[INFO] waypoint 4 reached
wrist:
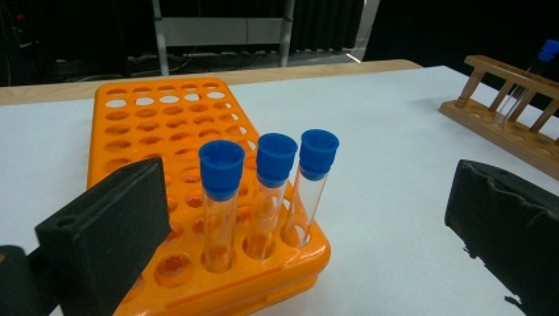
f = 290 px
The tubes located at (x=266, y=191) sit 125 mm from the camera.
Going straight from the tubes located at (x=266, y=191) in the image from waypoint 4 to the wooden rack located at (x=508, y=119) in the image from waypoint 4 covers 436 mm.
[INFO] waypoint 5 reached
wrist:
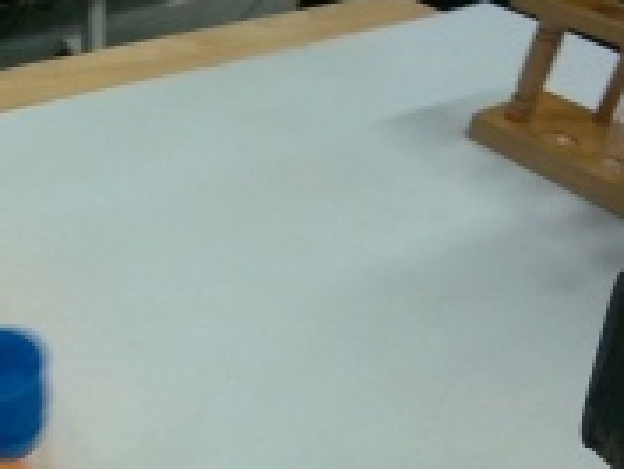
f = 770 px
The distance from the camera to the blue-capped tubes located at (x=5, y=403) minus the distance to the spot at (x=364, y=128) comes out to -351 mm.
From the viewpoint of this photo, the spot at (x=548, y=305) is 353 mm away.
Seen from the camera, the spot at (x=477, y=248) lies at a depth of 380 mm.
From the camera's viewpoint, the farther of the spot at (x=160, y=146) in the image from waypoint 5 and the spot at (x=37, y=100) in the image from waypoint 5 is the spot at (x=37, y=100) in the image from waypoint 5.
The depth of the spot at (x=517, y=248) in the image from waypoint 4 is 64 mm.
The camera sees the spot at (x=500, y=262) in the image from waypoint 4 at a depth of 69 mm.
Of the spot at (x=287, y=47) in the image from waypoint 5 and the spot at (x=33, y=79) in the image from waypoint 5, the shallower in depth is the spot at (x=33, y=79) in the image from waypoint 5.
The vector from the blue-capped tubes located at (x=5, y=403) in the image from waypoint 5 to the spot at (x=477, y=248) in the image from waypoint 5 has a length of 294 mm.
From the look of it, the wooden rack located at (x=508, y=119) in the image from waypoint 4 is 402 mm from the camera.
